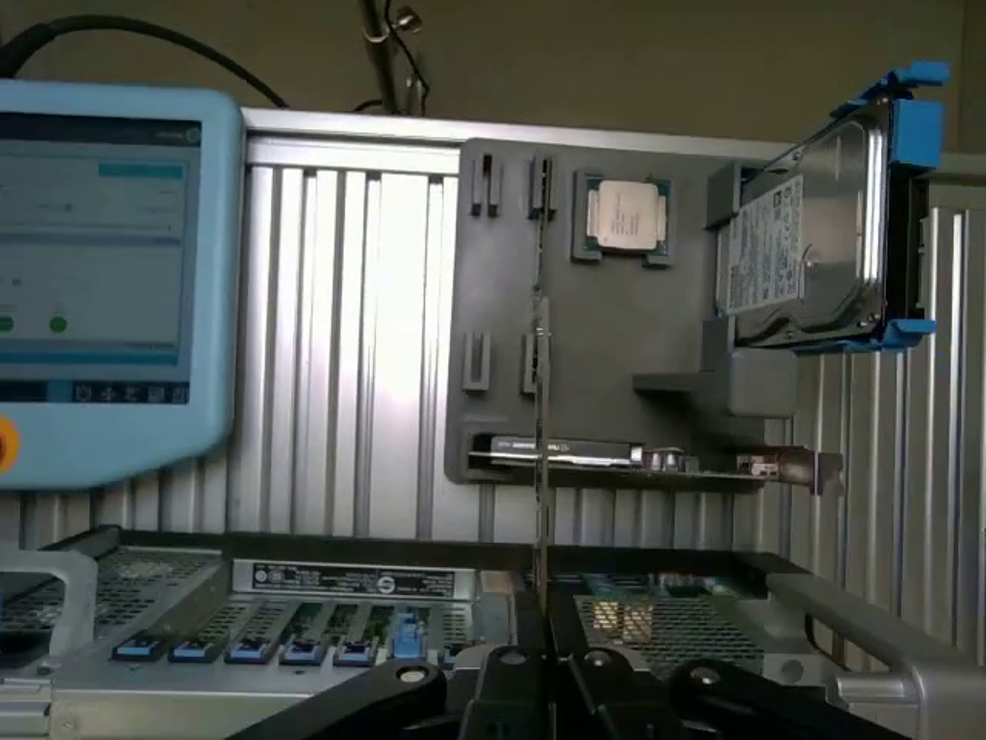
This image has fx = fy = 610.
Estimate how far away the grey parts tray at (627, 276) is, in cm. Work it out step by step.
True size ≈ 16.6 cm
Edge pixels: (453, 310), (709, 315)
Size in pixels = √((709 − 453)² + (315 − 310)²) = 256 px
Depth = focal length × true size / size in pixels = 610 × 16.6 / 256 = 39.6 cm
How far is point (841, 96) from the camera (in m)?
1.294
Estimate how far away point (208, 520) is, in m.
0.370
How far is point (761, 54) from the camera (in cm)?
128.6
